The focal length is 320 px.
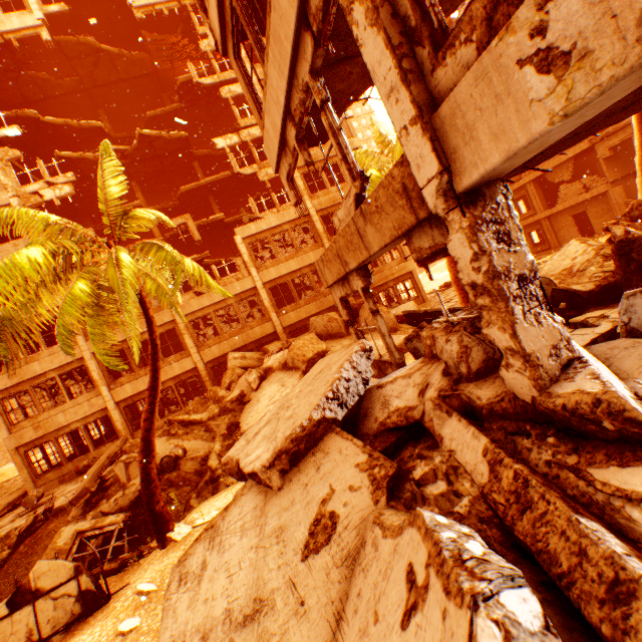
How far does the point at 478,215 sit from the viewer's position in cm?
279

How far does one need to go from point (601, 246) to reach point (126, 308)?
11.3m

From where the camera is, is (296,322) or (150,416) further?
(296,322)

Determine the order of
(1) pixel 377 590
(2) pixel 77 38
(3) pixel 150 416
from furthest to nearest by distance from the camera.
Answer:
(2) pixel 77 38
(3) pixel 150 416
(1) pixel 377 590

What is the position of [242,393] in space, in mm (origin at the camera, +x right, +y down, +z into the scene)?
(-3287, 3036, 13398)

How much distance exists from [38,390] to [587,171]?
145ft

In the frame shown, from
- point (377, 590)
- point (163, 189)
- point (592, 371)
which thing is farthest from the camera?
point (163, 189)

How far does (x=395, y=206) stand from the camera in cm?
371

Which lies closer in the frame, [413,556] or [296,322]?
[413,556]

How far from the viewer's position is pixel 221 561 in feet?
12.3

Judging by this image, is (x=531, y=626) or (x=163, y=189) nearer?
(x=531, y=626)

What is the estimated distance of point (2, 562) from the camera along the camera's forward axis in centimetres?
974

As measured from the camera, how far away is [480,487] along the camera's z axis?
9.16 ft

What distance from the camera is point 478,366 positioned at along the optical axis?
3656 mm

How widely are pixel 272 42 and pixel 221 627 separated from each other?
291 inches

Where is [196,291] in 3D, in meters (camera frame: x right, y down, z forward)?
(-7.39, -1.75, 18.98)

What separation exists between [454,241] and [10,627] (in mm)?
8024

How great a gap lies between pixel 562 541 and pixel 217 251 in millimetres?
32063

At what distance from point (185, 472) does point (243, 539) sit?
292 inches

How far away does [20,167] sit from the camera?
19.5m

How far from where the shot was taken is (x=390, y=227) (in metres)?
4.00

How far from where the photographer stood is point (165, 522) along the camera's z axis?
6.79m

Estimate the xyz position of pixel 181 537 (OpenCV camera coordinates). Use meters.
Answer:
(-2.93, 4.52, 6.72)
